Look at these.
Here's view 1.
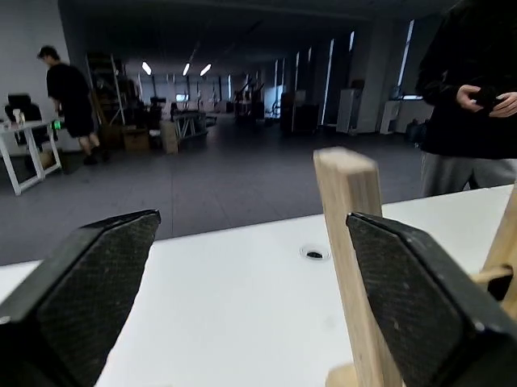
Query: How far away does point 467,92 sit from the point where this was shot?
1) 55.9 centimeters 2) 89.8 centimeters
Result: 2)
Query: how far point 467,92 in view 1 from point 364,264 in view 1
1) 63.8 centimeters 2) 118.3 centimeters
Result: 2)
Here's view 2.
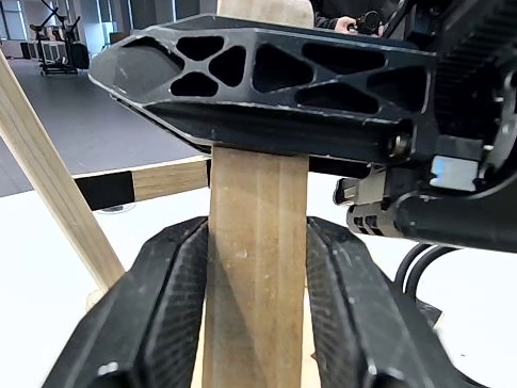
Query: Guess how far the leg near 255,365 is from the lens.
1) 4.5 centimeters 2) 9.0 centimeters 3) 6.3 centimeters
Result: 2)
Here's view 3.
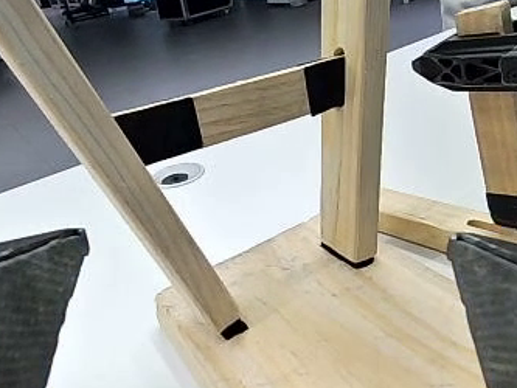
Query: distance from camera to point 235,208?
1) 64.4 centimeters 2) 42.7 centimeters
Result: 2)
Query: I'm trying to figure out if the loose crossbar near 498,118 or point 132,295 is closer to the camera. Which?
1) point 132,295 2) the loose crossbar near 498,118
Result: 2)
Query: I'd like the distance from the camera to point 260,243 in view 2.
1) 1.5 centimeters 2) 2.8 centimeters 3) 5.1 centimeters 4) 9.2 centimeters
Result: 4)
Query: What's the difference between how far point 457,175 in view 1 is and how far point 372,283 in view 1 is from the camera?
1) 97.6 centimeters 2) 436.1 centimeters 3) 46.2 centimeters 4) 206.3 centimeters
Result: 1)
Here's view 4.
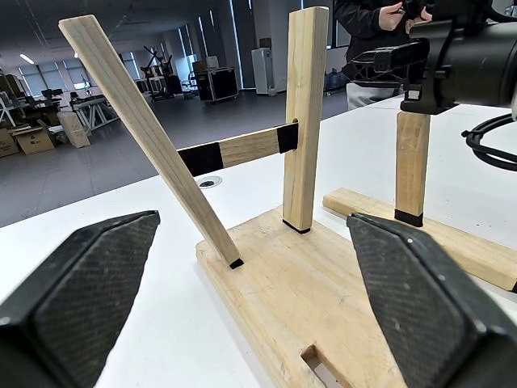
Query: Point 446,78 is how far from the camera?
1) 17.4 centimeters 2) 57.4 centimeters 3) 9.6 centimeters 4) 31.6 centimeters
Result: 1)
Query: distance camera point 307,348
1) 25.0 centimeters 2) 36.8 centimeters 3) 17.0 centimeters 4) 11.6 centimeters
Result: 3)
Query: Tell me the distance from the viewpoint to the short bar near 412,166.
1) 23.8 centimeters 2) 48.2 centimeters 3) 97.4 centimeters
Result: 1)
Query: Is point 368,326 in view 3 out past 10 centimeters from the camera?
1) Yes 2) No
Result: 1)
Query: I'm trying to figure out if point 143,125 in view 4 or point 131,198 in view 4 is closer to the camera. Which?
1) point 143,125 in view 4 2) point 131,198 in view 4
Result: 1)
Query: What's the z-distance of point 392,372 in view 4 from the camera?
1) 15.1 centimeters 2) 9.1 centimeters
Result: 1)
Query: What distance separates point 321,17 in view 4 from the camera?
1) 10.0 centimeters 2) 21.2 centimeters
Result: 2)
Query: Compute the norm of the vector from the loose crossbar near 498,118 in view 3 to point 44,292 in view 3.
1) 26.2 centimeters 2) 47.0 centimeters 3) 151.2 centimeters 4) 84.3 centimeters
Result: 1)
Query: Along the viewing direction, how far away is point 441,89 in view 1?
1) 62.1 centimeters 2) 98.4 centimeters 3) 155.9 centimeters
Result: 2)
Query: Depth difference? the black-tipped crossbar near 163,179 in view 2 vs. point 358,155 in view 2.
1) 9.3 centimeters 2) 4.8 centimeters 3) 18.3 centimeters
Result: 3)
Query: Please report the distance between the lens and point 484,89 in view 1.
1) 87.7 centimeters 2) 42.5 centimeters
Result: 1)
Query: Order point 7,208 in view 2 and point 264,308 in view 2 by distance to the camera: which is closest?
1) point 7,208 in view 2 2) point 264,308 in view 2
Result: 2)
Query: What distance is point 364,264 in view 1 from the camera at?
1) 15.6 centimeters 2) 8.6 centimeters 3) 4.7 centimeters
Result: 2)
